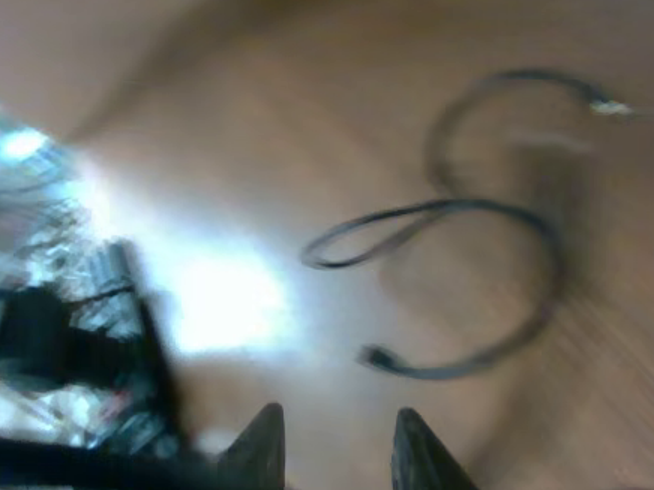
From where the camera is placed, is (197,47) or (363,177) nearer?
(363,177)

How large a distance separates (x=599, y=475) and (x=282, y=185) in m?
0.391

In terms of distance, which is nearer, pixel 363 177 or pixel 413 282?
pixel 413 282

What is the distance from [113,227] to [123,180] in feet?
0.259

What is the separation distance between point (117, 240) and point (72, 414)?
23.1cm

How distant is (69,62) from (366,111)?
595 millimetres

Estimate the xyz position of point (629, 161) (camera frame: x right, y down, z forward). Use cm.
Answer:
(22.2, -6.2, 34.9)

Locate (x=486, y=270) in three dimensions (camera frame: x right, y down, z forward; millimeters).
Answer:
(125, 20, 375)

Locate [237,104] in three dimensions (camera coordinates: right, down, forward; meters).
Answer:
(-0.117, -0.186, 0.651)

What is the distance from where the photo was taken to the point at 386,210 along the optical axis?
1.480 feet

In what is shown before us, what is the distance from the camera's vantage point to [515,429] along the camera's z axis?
320 mm

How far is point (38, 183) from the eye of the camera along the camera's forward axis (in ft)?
8.119

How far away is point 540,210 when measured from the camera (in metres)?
0.371

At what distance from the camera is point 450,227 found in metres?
0.407

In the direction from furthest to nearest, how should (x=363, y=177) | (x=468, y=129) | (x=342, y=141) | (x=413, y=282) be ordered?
(x=342, y=141)
(x=363, y=177)
(x=468, y=129)
(x=413, y=282)

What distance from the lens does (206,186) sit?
61.6cm

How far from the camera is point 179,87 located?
75.6cm

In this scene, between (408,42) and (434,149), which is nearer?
(434,149)

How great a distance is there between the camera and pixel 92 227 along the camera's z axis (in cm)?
73.0

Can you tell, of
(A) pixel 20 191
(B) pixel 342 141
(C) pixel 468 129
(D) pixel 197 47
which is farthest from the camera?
(A) pixel 20 191

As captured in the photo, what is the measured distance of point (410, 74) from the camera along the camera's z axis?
1.653ft

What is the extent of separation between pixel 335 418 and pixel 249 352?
0.387 feet

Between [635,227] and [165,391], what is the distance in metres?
0.448
